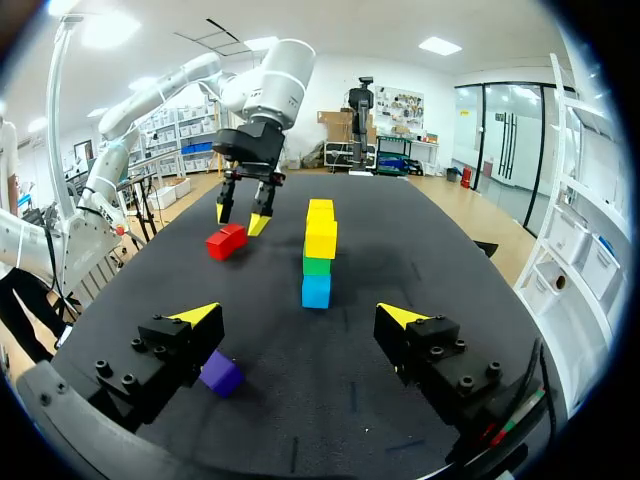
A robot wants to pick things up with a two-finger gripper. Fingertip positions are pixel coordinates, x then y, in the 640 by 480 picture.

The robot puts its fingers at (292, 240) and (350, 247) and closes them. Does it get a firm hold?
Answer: Yes

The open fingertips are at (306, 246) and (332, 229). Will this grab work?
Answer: No

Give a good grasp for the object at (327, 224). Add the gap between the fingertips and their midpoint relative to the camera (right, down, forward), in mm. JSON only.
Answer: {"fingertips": [[298, 236], [341, 237]], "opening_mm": 50, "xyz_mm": [17, 6, 249]}

